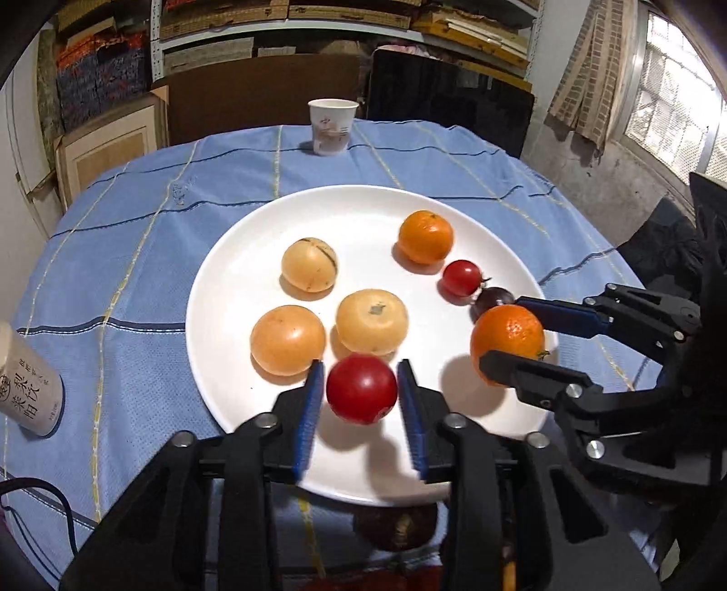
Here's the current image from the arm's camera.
Pixel (458, 180) has a depth from the camera of 0.38 m.
The Euclidean distance from the plate @ (236, 281) to the tomato @ (361, 389) measures 0.13 m.
For the blue cloth @ (136, 227) versus the plate @ (236, 281), closer to the camera is the plate.
The distance of pixel (458, 180) from the blue cloth @ (136, 227) is about 0.45 m.
The camera sees pixel (363, 287) at a depth of 0.21 m.
